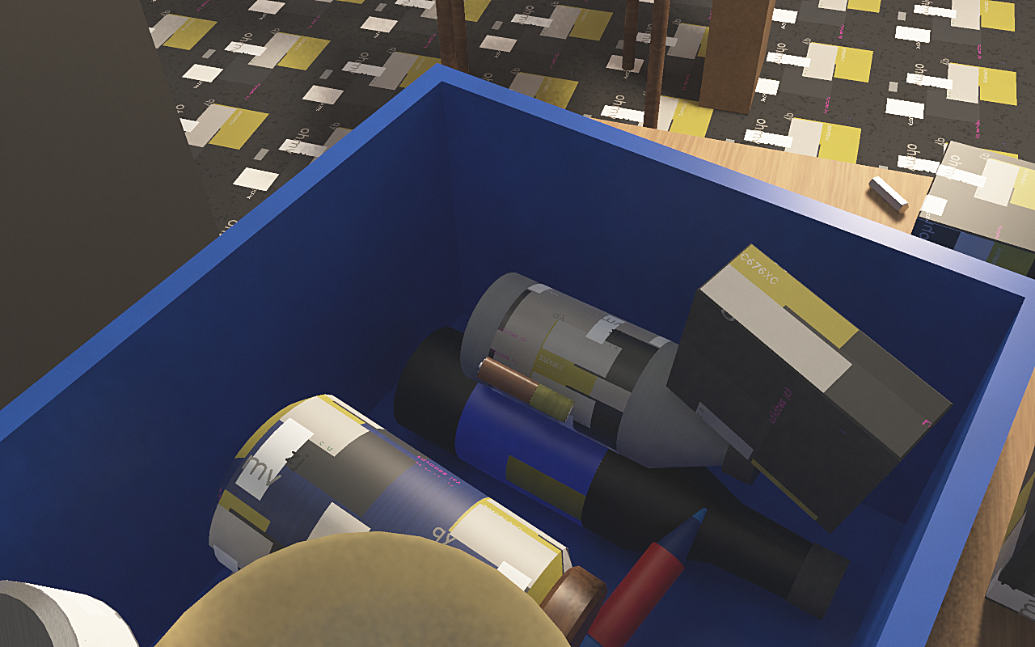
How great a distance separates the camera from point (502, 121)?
0.47m

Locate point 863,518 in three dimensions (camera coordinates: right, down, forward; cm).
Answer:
(17.7, 10.0, 49.2)

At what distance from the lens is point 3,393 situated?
0.76 meters

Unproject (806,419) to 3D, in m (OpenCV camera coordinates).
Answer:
(0.101, 0.033, 0.335)

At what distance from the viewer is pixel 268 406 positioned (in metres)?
0.46

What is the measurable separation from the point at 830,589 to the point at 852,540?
7.1cm

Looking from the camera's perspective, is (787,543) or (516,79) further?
(516,79)

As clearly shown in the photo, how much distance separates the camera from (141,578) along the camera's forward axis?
42.9 cm

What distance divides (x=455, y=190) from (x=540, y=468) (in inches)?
6.32

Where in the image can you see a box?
[798, 387]

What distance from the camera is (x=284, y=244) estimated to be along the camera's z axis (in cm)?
42.0

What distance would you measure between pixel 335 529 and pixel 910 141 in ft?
6.37

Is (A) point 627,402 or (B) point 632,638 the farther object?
(B) point 632,638

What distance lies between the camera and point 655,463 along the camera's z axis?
0.42m

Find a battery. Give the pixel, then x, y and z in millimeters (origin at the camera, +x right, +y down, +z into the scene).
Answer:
(525,389), at (3, 29, 418)

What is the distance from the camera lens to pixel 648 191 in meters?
0.44

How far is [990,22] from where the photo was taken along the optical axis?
2302mm

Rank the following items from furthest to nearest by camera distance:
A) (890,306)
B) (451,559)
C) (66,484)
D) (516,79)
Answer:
1. (516,79)
2. (890,306)
3. (66,484)
4. (451,559)

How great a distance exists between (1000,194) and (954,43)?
2.04m
